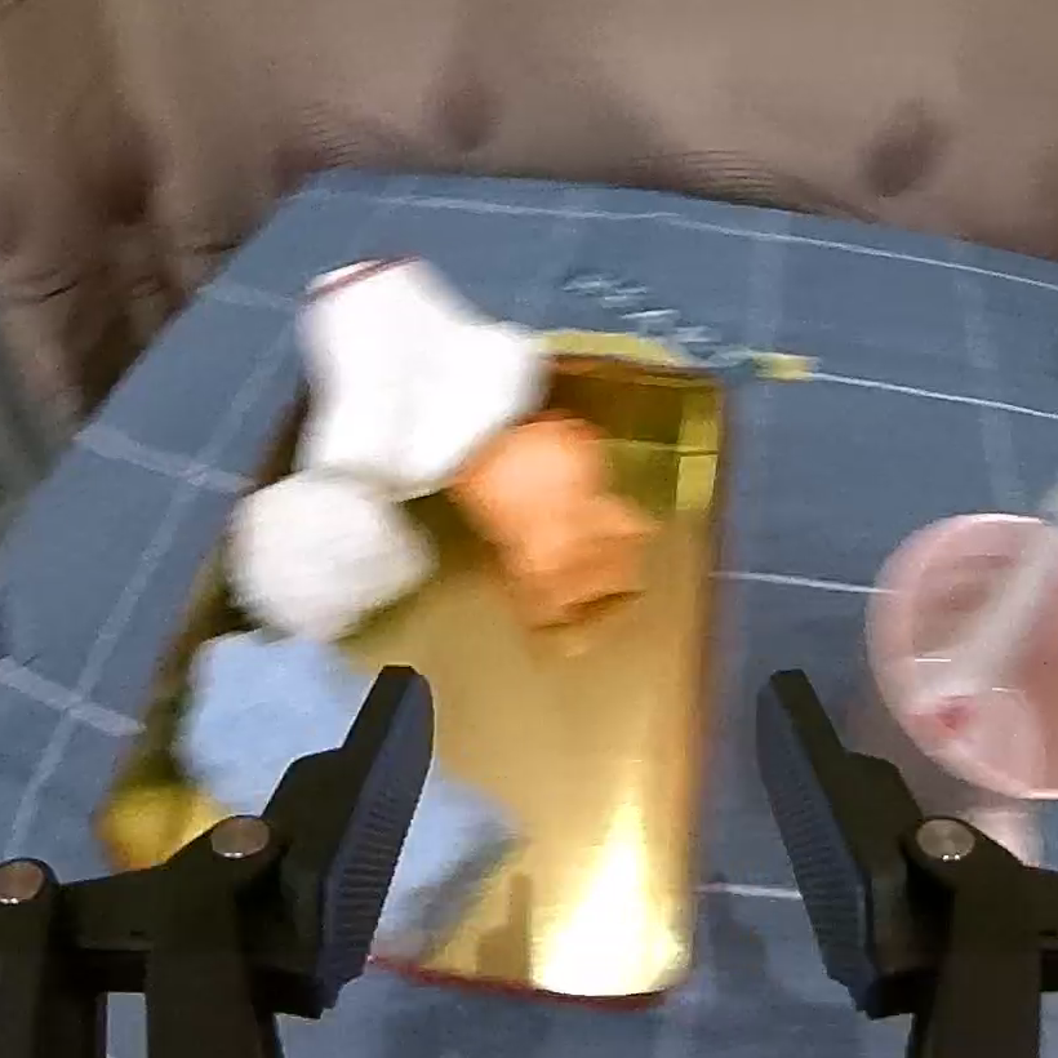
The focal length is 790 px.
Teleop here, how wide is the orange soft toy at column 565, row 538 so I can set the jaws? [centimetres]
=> Around 4.6 cm, I'd say.
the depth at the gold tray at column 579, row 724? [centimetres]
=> Looks like 27.1 cm.
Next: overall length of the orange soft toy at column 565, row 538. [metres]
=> Roughly 0.073 m.
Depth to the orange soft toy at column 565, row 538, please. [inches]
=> Estimated at 10.7 in.
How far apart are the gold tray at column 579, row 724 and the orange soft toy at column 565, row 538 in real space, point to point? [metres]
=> The distance is about 0.067 m.
